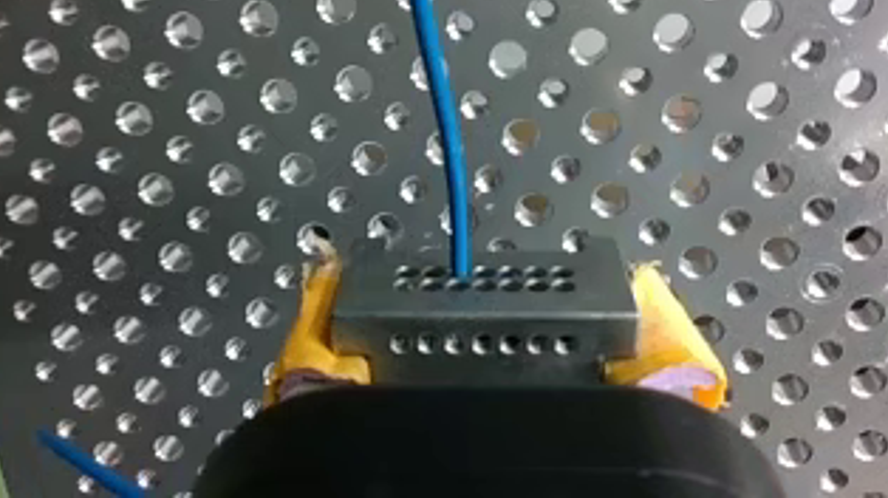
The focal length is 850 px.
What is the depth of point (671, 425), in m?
0.08
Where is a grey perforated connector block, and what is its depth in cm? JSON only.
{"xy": [518, 326], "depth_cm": 11.4}
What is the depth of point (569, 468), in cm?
7.6
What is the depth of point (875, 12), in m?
0.20
